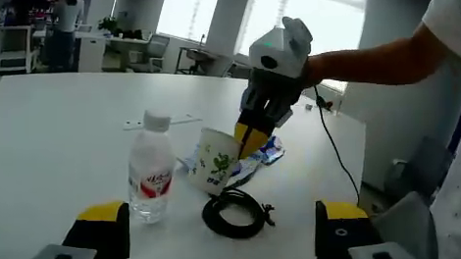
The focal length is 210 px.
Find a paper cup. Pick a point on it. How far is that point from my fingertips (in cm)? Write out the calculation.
Where the fingertips would meet: pixel (218, 193), depth ≈ 12.4 cm
Paper cup: pixel (219, 160), depth ≈ 26.6 cm
Forward = object depth − fingertip depth = 26.6 − 12.4 = 14.2 cm
Right of the fingertips ≈ -0.1 cm
Down from the fingertips ≈ 1.1 cm
Straight-line distance = √(forward² + right² + down²) = √(14.2² + (-0.1)² + 1.1²) = 14.2 cm
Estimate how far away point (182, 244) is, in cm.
25.5
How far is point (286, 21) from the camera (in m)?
0.25
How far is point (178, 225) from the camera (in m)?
0.29
